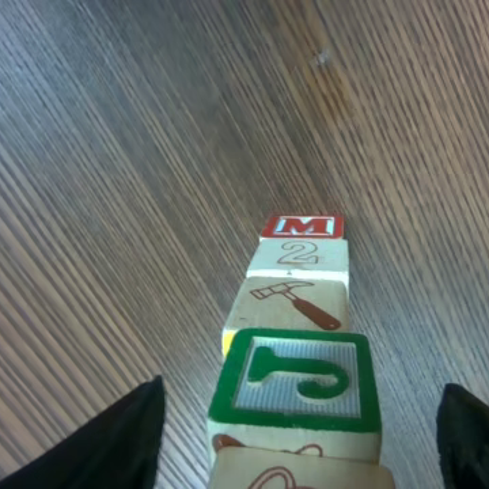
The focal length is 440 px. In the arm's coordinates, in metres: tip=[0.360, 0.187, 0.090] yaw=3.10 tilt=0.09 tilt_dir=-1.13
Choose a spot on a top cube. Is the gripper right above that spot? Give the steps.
Top cube: at (285, 226)
Going straight down, the gripper lands at: (312, 243)
Offset right in the image: about -0.010 m
Offset up in the image: about 0.013 m
Image right, in the arm's axes = (cos(yaw), sin(yaw)) = (cos(3.10), sin(3.10)) = (-0.999, 0.042)
Image up, in the arm's axes = (-sin(yaw), cos(yaw)) = (-0.042, -0.999)
Move = offset right * image right + offset up * image up = -0.010 * (-0.999, 0.042) + 0.013 * (-0.042, -0.999) = (0.009, -0.013) m
Goal = tip + move = (0.360, 0.187) + (0.009, -0.013) = (0.369, 0.174) m
Length of the move = sqrt(0.009^2 + (-0.013)^2) = 0.016 m
Lined up (within 0.02 m)? 0.016 < 0.02, so yes
